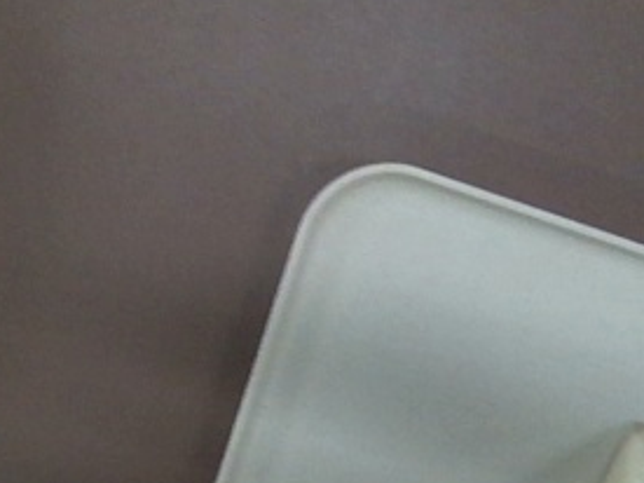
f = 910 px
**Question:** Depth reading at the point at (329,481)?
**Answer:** 13.9 in

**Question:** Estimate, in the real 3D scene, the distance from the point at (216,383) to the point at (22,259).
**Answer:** 3.6 in

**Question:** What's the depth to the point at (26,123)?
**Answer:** 13.8 in

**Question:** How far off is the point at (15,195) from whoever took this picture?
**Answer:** 13.9 in

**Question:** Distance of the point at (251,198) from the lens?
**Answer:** 13.7 in

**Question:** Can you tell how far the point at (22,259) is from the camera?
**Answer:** 14.0 in

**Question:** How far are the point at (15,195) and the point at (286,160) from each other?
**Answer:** 4.2 in

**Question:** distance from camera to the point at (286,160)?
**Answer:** 13.6 in

